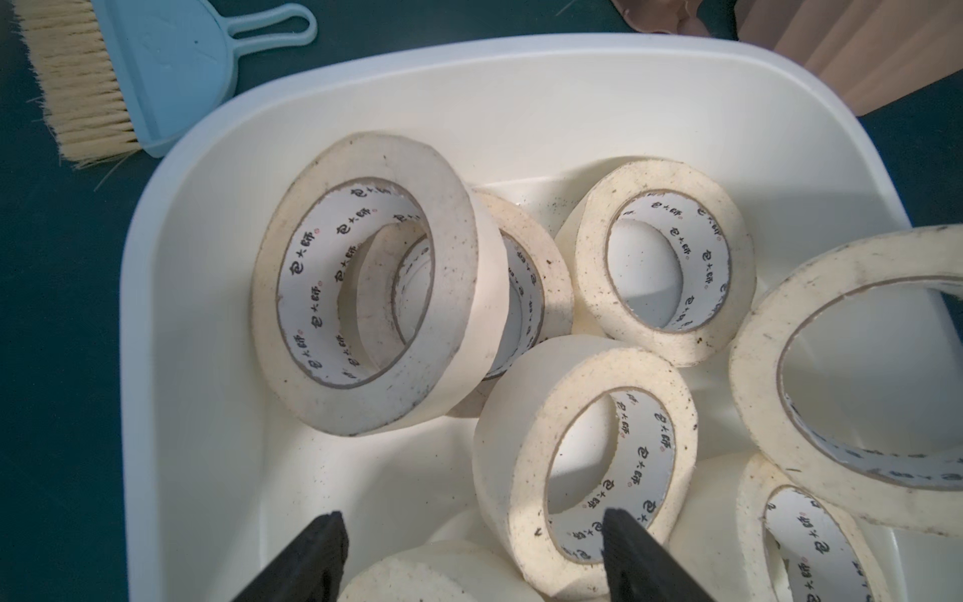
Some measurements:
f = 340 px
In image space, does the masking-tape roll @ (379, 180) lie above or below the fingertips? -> Above.
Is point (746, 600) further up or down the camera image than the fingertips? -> Down.
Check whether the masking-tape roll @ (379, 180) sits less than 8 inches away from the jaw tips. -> Yep.
